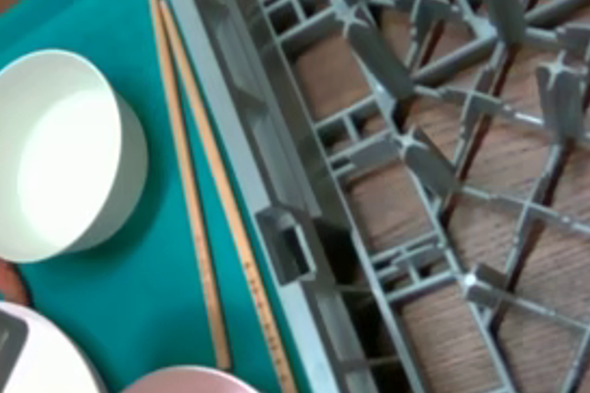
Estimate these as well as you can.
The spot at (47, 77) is four centimetres above the table.
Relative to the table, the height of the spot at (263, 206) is nine centimetres.
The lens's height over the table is thirty-two centimetres.
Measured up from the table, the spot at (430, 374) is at zero centimetres.
